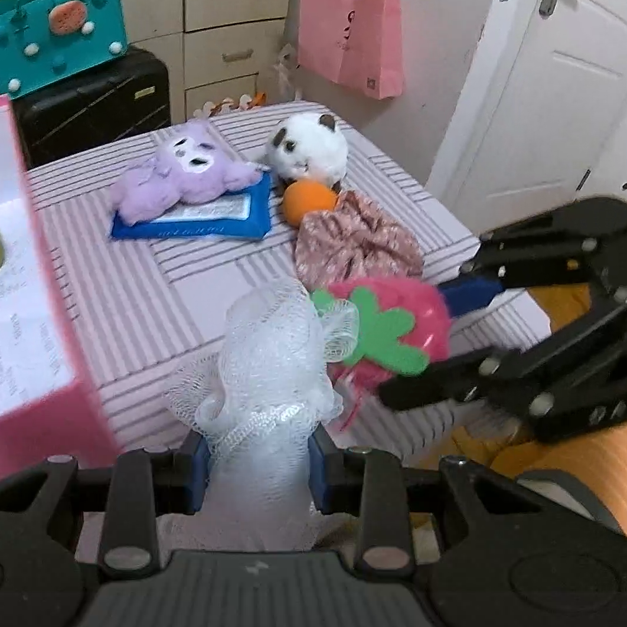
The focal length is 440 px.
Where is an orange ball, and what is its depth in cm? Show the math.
Position in the image: (308, 199)
Edges: (283, 212), (329, 188)
Apparent size = √((329 − 283)² + (212 − 188)²) = 52 px
True size ≈ 4.3 cm
Distance from the camera = focal length × true size / apparent size = 440 × 4.3 / 52 = 36.4 cm
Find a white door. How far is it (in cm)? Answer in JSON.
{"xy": [562, 75], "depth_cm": 77.6}
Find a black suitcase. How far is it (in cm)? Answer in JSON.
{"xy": [95, 104], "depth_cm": 78.0}
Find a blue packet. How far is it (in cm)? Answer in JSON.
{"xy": [214, 216], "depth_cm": 33.2}
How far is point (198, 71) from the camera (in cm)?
109.3
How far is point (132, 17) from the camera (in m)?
0.85
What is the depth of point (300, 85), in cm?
115.1
